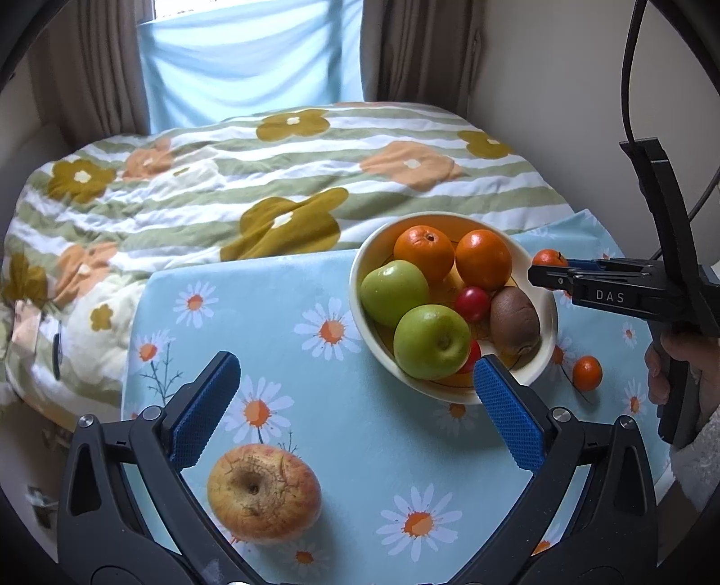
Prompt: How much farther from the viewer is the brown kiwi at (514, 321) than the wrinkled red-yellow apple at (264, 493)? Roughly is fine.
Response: Approximately 9 centimetres

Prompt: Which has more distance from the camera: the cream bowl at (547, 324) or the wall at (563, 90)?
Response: The wall

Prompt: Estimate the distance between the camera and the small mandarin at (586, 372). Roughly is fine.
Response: Approximately 18 centimetres

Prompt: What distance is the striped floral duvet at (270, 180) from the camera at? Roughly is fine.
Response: Approximately 68 centimetres

